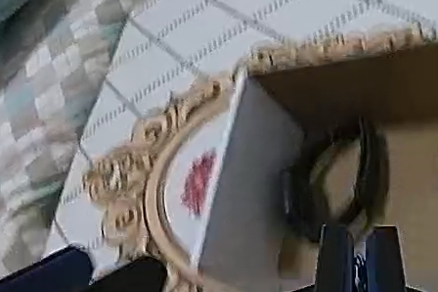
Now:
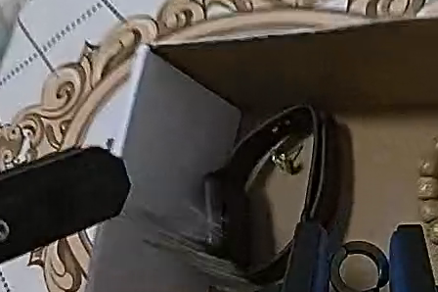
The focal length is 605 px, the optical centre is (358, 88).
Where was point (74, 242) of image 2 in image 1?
[161, 242]
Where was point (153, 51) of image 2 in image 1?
[248, 76]
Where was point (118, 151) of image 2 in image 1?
[225, 139]
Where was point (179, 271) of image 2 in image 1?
[260, 237]
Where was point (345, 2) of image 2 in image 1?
hidden
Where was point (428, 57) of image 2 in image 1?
out of view
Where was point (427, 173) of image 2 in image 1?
out of view
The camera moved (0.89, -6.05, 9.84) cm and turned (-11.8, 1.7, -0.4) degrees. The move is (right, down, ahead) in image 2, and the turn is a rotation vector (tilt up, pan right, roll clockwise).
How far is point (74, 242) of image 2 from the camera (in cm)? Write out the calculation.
Same point in image 1: (161, 242)
Lens distortion: too large to triangulate
Depth ≈ 29.5 cm
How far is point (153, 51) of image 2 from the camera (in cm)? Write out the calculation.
Same point in image 1: (248, 76)
Lens distortion: too large to triangulate
Depth ≈ 22.4 cm
